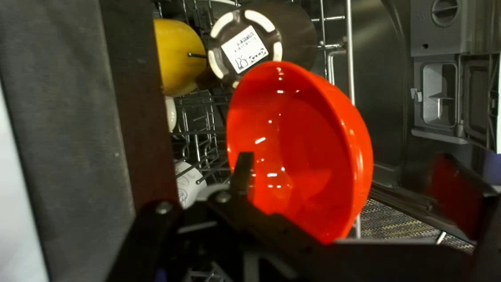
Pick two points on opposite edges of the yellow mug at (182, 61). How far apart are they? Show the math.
True size ≈ 7.7 cm
Opposite edges: (176, 20), (187, 93)
Size in pixels = √((187 - 176)² + (93 - 20)²) = 74 px
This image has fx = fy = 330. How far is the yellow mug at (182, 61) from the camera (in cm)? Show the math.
Distance = focal length · true size / size in pixels = 330 · 7.7 / 74 = 34.3 cm
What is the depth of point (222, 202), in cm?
11.0
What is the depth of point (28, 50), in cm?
13.4
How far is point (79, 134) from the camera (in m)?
0.14
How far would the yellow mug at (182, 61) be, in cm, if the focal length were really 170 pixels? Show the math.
Distance = focal length · true size / size in pixels = 170 · 7.7 / 74 = 17.7 cm
